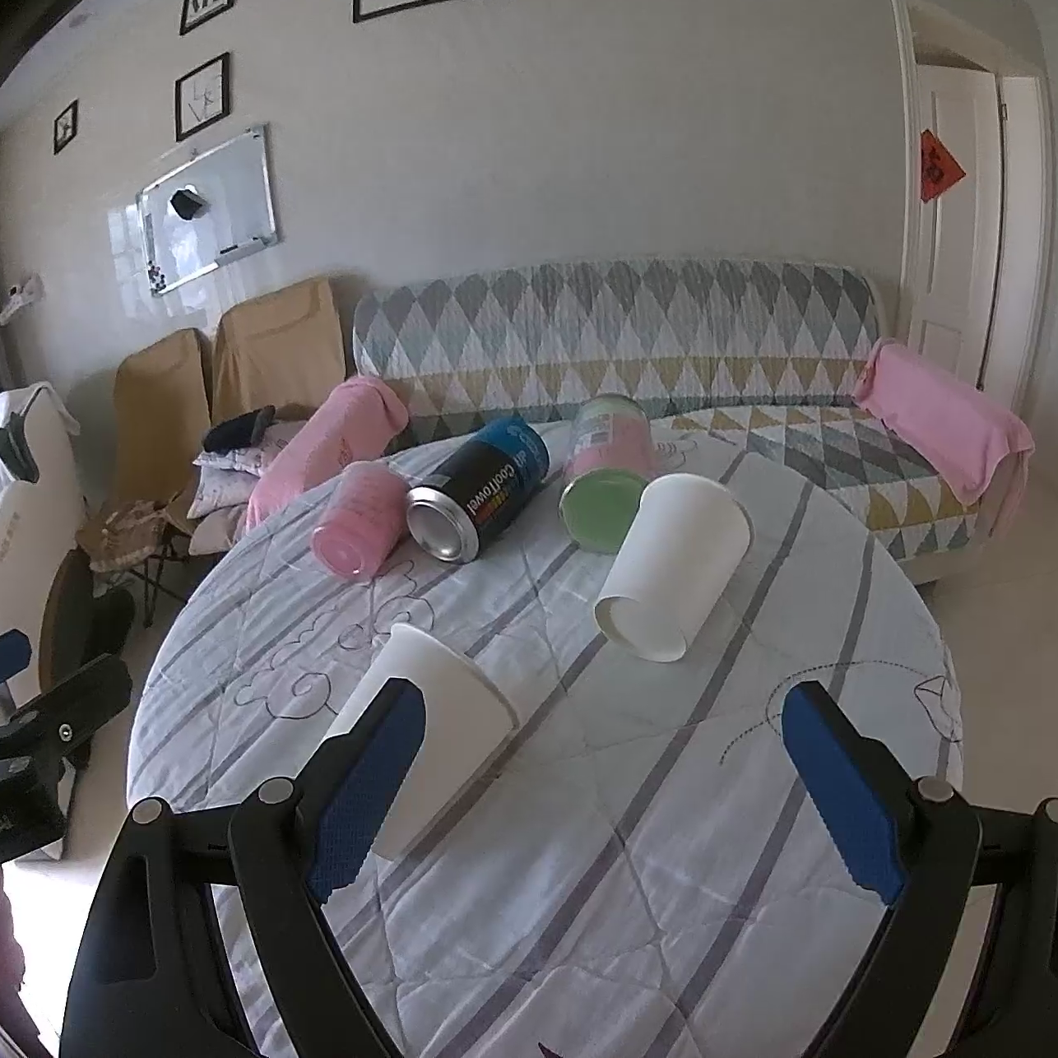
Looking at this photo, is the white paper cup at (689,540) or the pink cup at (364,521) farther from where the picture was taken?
The pink cup.
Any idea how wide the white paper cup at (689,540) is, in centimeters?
5.7 cm.
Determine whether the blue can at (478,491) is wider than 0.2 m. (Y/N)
N.
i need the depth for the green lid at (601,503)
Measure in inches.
12.5 in.
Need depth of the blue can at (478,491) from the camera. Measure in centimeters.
32.5 cm.
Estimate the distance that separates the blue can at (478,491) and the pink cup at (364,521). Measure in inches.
3.2 in.
